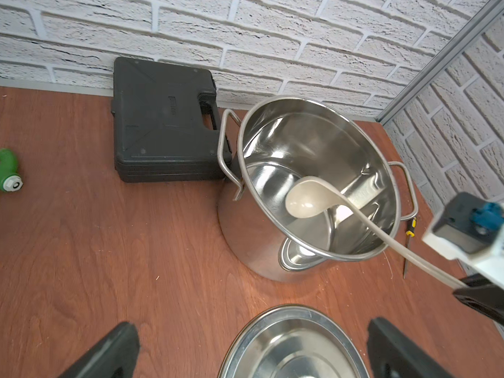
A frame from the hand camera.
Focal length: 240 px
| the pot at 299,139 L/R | right |
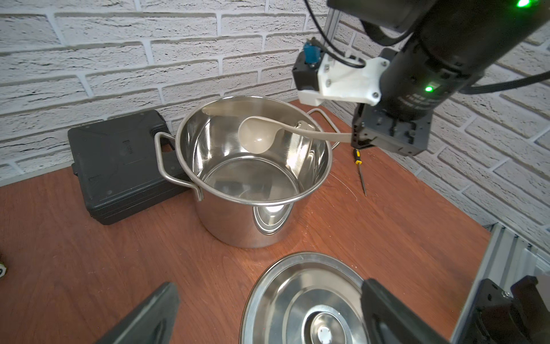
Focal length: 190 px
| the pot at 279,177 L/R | right |
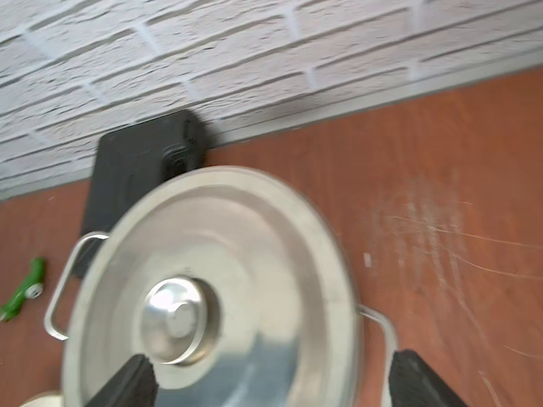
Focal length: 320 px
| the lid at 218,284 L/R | left |
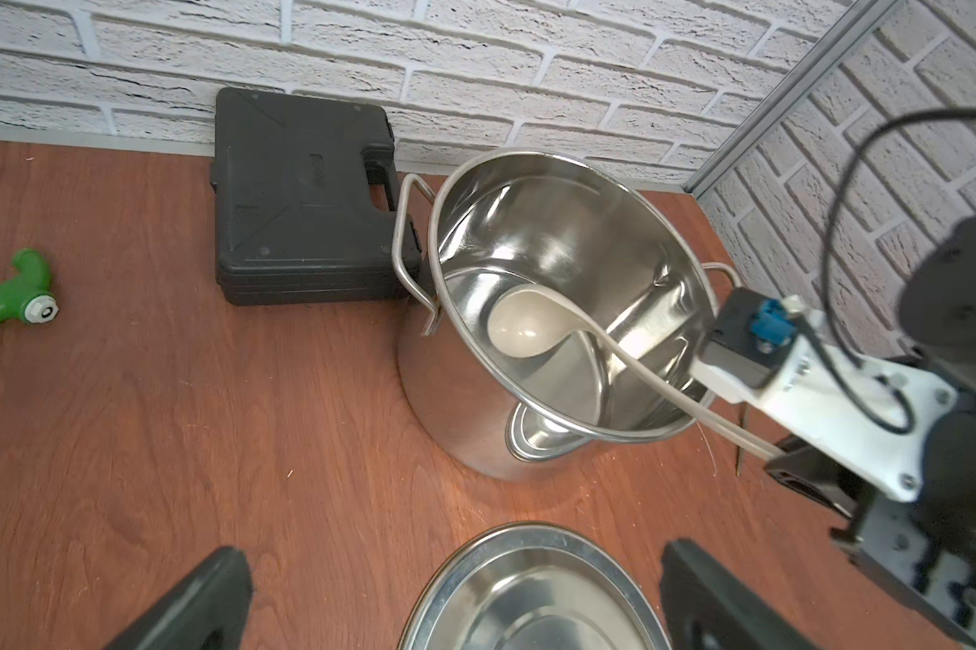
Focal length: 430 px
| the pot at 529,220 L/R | right |
